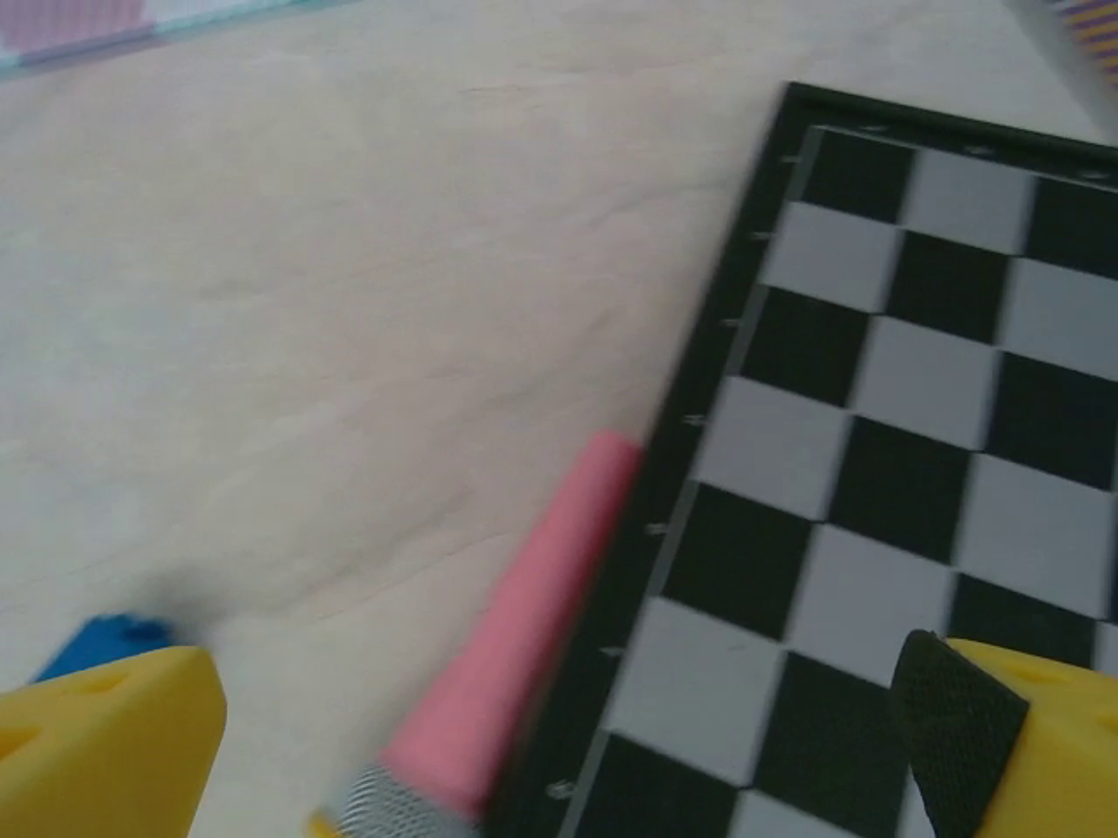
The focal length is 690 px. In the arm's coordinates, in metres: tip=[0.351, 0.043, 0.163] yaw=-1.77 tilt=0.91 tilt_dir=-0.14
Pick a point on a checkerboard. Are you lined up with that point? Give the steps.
Checkerboard: at (874, 439)
Going straight down, the gripper lands at: (590, 718)
Error right in the picture ≈ 0.094 m
Error up in the picture ≈ 0.082 m
Picture right, in the arm's axes = (cos(yaw), sin(yaw)) = (cos(-1.77), sin(-1.77)) = (-0.198, -0.980)
Picture up, in the arm's axes = (-sin(yaw), cos(yaw)) = (0.980, -0.198)
Move = error right × picture right + error up × picture up = 0.094 × (-0.198, -0.980) + 0.082 × (0.980, -0.198) = (0.062, -0.108) m
New position = tip + move = (0.351, 0.043) + (0.062, -0.108) = (0.413, -0.065) m
Distance to move = √(0.062² + (-0.108)²) = 0.125 m
Lined up (within 0.02 m)? 0.125 ≥ 0.02, so no
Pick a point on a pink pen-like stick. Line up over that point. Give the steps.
Pink pen-like stick: at (526, 631)
Going straight down, the gripper lands at: (590, 718)
Error right in the picture ≈ -0.019 m
Error up in the picture ≈ 0.026 m
Picture right, in the arm's axes = (cos(yaw), sin(yaw)) = (cos(-1.77), sin(-1.77)) = (-0.198, -0.980)
Picture up, in the arm's axes = (-sin(yaw), cos(yaw)) = (0.980, -0.198)
Move = error right × picture right + error up × picture up = -0.019 × (-0.198, -0.980) + 0.026 × (0.980, -0.198) = (0.029, 0.013) m
New position = tip + move = (0.351, 0.043) + (0.029, 0.013) = (0.380, 0.056) m
Distance to move = √(0.029² + 0.013²) = 0.032 m
Lined up to begin with (within 0.02 m)? 0.032 ≥ 0.02, so no
